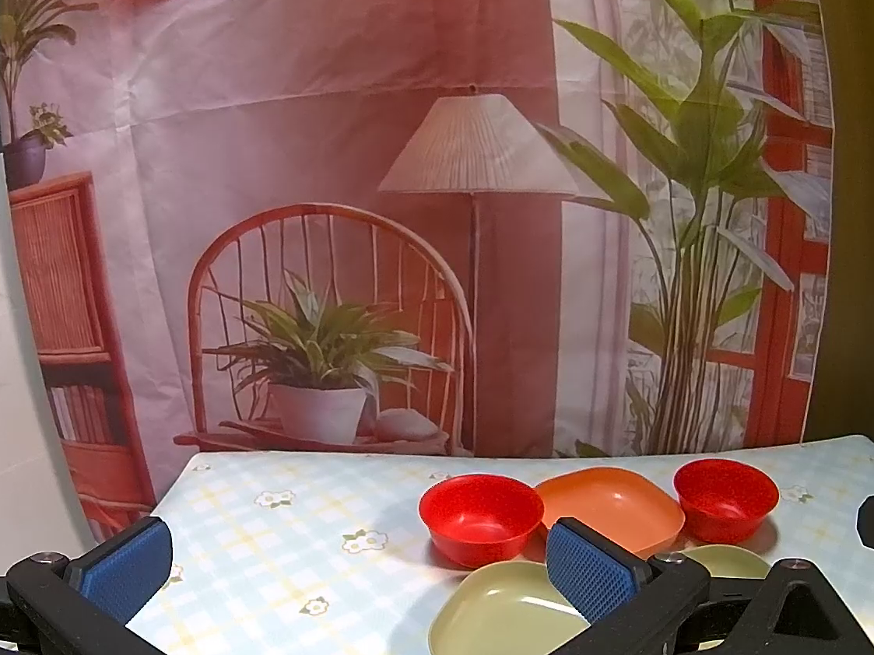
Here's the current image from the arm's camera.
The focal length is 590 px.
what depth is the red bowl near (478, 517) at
Estimated at 58.1 centimetres.
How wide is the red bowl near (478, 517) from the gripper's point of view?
Roughly 11.4 centimetres.
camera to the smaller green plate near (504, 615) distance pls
45.9 centimetres.
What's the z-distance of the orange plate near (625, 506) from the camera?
57.2 centimetres, roughly.
